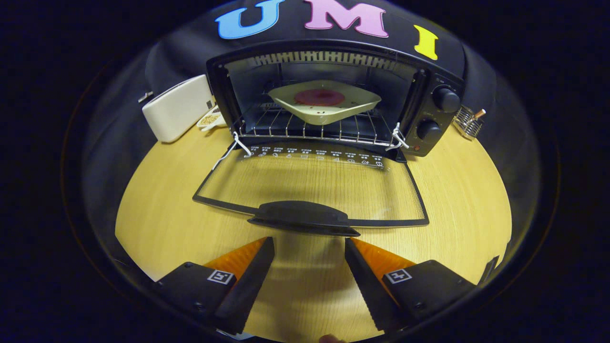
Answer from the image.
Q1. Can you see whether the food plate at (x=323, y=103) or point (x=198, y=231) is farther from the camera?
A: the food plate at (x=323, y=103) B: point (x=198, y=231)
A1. A

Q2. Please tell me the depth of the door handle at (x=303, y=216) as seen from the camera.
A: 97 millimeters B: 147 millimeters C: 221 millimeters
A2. B

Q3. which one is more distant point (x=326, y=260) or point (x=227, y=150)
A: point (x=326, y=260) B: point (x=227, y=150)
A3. B

